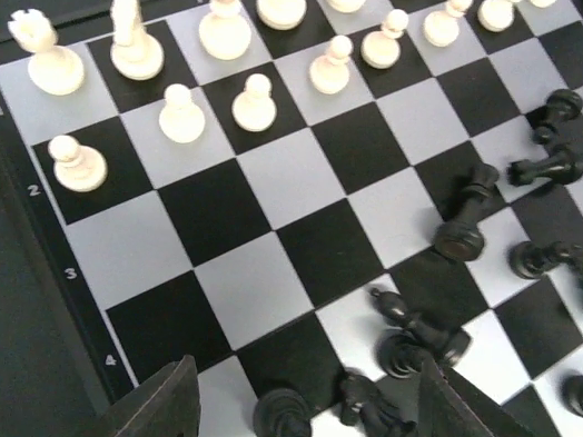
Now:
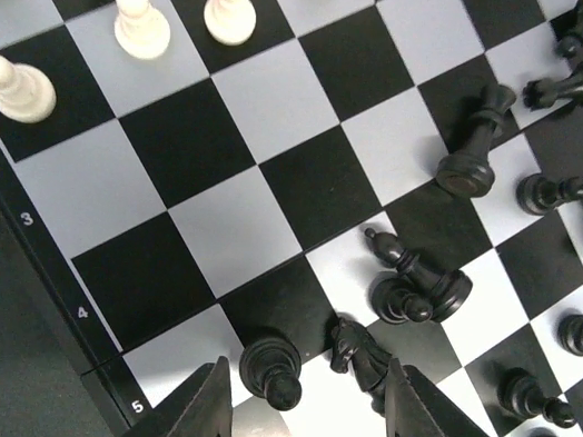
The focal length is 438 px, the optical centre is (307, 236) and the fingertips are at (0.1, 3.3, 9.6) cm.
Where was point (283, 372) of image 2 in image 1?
[294, 414]
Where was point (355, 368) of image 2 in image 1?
[363, 421]
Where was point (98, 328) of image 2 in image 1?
[123, 376]
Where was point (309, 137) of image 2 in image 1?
[320, 207]
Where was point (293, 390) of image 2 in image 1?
[304, 430]
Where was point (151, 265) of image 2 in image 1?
[176, 318]
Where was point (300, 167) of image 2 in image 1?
[312, 233]
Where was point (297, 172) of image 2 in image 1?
[309, 238]
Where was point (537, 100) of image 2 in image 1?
[519, 177]
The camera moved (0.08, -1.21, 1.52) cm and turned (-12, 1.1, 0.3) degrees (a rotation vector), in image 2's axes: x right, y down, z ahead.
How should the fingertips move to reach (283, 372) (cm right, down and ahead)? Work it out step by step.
Match in image 1: (294, 414)
Lens distortion: small
Corrected for the turn = (294, 414) rotated by (12, -1.1, -0.3) degrees = (287, 314)
Parallax in y = 314 - 372 = -58 px
Pixels from centre = 314 - 236 = 78 px
Depth = (focal length × move down - pixels from centre × move ahead) / parallax = (438 × (-1.21) - 78 × 1.52) / (-58) = (-529.98 - 118.56) / (-58) = -648.54 / (-58) = 11.2 cm
Right of the camera = (x - centre x) × depth / focal length = (283 - 307) × 11.2 / 438 = -0.6 cm
Down from the camera = (y - centre y) × depth / focal length = (372 - 236) × 11.2 / 438 = 3.5 cm
Offset = (right, down, depth) - fingertips = (-0.6, 3.5, 11.2) - (0.1, 3.3, 9.6) = (-0.7, 0.2, 1.6) cm
Between the fingers? maybe
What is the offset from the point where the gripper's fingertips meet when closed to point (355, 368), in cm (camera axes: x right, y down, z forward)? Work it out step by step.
Match in image 1: (363, 421)
Lens distortion: small
Corrected for the turn = (363, 421) rotated by (12, -1.1, -0.3) degrees = (352, 320)
Parallax in y = 320 - 368 = -48 px
Pixels from centre = 320 - 236 = 84 px
Depth = (focal length × move down - pixels from centre × move ahead) / parallax = (438 × (-1.21) - 84 × 1.52) / (-48) = (-529.98 - 127.68) / (-48) = -657.66 / (-48) = 13.7 cm
Right of the camera = (x - centre x) × depth / focal length = (355 - 307) × 13.7 / 438 = 1.5 cm
Down from the camera = (y - centre y) × depth / focal length = (368 - 236) × 13.7 / 438 = 4.1 cm
Offset = (right, down, depth) - fingertips = (1.5, 4.1, 13.7) - (0.1, 3.3, 9.6) = (1.4, 0.8, 4.1) cm
Between the fingers? no
